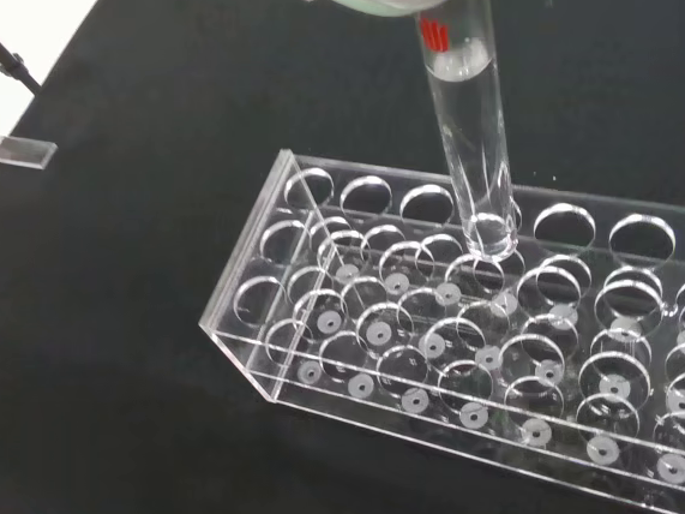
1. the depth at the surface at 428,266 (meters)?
I'd estimate 0.33 meters.
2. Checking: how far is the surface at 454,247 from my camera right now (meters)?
Close to 0.33 meters.
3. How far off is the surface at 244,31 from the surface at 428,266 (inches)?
Around 8 inches.
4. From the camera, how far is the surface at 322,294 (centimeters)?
Roughly 33 centimeters.
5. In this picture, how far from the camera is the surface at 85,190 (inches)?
That's 16 inches.
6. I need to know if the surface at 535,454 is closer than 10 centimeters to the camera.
no
